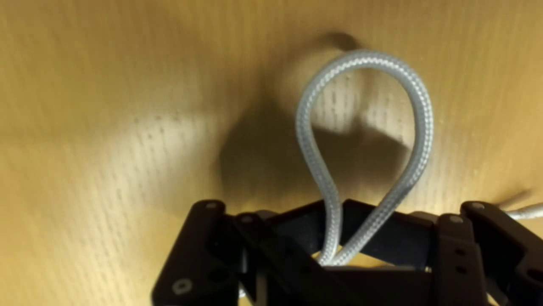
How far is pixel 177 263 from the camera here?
3.71 inches

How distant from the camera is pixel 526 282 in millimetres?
96

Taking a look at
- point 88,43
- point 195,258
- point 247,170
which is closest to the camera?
point 195,258

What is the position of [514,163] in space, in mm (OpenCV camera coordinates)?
(127, 5, 163)

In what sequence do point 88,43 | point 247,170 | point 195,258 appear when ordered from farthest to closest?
point 247,170 > point 88,43 > point 195,258

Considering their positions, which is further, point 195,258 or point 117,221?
point 117,221

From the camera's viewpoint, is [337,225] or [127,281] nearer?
[337,225]

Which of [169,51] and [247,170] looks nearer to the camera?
[169,51]

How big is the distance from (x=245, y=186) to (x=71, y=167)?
80mm

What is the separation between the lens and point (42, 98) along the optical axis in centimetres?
12.9

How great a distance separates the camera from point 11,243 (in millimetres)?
153

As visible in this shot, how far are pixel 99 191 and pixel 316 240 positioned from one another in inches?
4.06

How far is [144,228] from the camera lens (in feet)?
0.514

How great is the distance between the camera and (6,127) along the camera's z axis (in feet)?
0.435

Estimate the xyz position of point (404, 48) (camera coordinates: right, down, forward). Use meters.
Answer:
(0.057, -0.046, 0.135)

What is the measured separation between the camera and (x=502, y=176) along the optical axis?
0.166 metres

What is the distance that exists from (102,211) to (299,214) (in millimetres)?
96

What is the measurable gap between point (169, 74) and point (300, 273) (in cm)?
9.5

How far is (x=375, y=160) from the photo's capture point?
0.154 meters

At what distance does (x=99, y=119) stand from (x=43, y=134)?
0.025m

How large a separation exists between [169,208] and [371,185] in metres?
0.102

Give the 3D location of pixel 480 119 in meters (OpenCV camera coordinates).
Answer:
(0.101, -0.017, 0.152)

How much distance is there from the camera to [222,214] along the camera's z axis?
0.402 ft
